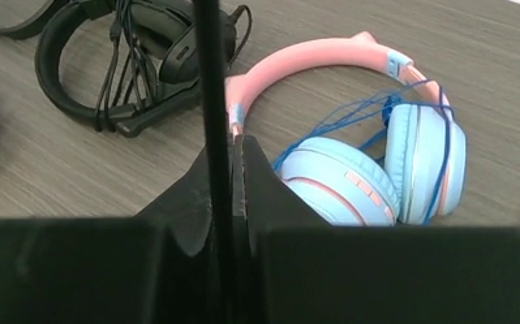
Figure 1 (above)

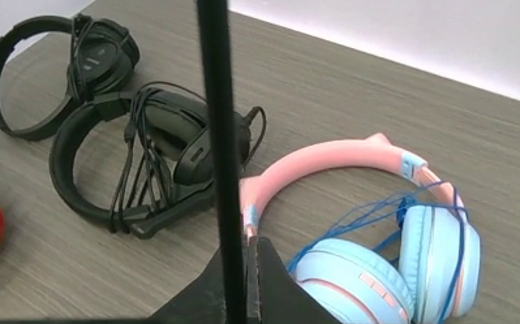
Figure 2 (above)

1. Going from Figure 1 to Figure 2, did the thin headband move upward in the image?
no
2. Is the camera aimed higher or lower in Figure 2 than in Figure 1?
higher
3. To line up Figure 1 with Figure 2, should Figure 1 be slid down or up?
down
